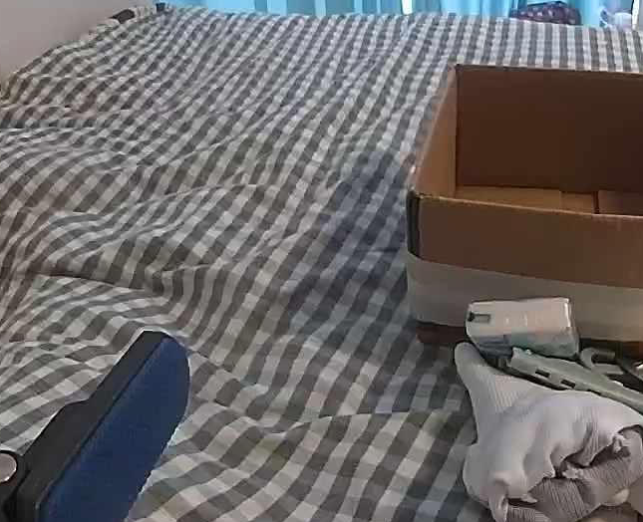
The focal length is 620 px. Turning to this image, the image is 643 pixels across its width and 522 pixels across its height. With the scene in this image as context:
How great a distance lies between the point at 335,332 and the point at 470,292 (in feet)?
0.298

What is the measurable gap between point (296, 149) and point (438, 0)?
2051mm

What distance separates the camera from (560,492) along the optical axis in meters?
0.217

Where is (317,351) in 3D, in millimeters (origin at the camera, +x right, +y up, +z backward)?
(-3, -54, -367)

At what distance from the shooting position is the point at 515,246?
0.305m

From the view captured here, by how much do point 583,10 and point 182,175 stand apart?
2185 millimetres

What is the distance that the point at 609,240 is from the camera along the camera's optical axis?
11.23 inches

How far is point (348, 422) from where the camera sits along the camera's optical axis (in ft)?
1.042

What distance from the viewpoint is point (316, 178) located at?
1.616 feet

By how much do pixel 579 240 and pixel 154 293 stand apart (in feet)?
0.946

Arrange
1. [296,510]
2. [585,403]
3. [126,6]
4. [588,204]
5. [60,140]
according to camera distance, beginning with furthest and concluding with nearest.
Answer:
[126,6]
[60,140]
[588,204]
[296,510]
[585,403]

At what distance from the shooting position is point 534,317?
28.7 cm

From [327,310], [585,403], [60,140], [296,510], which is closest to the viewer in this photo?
[585,403]

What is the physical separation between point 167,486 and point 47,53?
584mm

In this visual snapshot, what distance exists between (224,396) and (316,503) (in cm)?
8.5

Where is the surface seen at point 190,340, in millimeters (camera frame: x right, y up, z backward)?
(-85, -52, -391)

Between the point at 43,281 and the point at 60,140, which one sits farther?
the point at 60,140

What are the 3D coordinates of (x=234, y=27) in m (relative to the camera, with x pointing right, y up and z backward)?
(-0.132, 0.324, -0.822)

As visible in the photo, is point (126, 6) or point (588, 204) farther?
point (126, 6)

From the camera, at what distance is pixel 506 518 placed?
22.5 cm

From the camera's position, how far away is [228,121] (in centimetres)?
59.7

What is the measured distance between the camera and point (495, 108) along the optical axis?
1.458 ft
